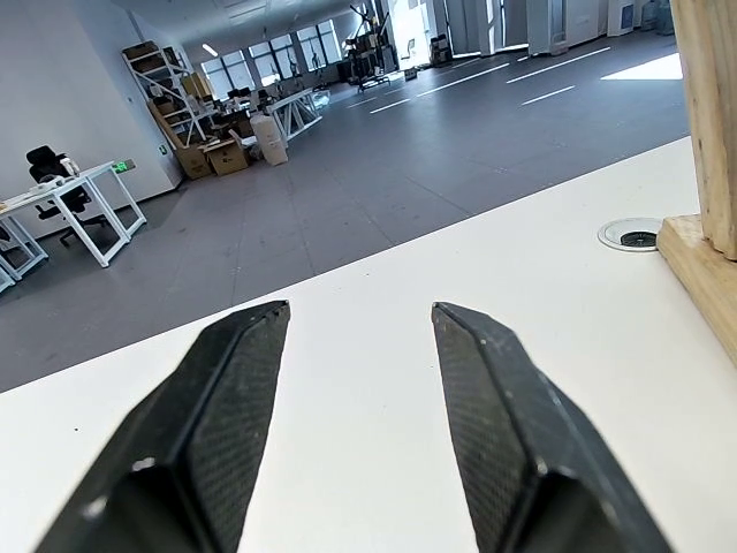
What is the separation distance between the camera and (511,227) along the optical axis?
0.367 metres

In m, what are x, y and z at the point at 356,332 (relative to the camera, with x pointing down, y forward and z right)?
(0.033, 0.302, -0.010)

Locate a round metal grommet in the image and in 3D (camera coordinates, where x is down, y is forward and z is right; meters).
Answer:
[632, 236], at (-0.050, 0.303, 0.230)

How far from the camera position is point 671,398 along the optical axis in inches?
7.38

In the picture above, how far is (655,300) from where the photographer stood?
24.3 cm

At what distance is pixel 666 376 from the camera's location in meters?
0.198

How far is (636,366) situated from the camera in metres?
0.208

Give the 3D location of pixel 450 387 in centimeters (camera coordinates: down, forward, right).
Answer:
(2.2, 8.3, 2.0)

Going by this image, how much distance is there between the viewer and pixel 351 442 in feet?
0.714

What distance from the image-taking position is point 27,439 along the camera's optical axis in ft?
0.997

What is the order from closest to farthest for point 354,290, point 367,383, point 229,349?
point 229,349, point 367,383, point 354,290

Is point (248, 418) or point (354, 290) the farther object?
point (354, 290)

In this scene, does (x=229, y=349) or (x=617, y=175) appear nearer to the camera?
(x=229, y=349)

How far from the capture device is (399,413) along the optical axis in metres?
0.226

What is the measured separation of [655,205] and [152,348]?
0.516 meters

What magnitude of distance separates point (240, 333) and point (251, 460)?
27 millimetres

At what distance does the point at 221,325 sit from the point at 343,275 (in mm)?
308

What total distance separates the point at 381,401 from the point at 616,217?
0.942 ft
